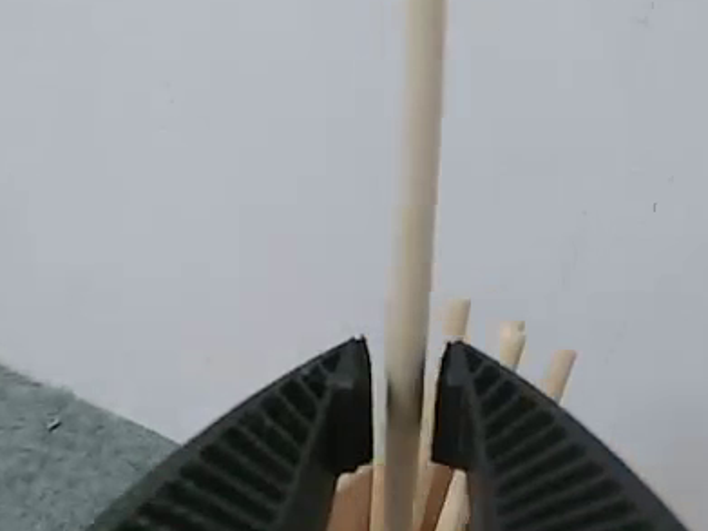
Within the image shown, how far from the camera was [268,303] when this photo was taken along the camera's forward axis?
16.15 inches

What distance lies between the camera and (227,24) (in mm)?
351

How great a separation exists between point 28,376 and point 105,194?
13.4 centimetres

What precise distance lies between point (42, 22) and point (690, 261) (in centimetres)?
31.1

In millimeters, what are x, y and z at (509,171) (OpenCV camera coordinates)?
(62, -38, 325)

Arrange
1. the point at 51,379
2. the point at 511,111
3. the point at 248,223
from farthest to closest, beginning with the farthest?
the point at 51,379 → the point at 248,223 → the point at 511,111

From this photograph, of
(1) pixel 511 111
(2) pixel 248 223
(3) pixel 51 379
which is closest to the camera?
(1) pixel 511 111

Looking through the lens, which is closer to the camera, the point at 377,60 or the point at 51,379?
the point at 377,60

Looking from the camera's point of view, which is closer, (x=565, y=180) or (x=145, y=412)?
(x=565, y=180)

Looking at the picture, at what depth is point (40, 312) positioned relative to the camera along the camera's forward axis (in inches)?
19.03

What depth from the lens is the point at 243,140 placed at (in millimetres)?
374

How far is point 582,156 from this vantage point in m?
0.309

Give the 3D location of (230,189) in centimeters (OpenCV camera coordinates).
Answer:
(-5.8, -3.6, 38.9)

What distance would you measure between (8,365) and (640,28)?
0.400 m

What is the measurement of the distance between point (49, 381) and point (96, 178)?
13.5 cm

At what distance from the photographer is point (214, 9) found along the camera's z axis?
1.151 ft

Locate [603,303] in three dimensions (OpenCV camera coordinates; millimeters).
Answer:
(102, 16, 332)

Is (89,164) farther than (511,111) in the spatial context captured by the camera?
Yes

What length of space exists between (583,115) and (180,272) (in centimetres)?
22.3

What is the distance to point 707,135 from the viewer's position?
11.26 inches

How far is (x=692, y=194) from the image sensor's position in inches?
11.71

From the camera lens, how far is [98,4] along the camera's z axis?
0.376 m

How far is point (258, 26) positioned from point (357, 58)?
4.7 cm
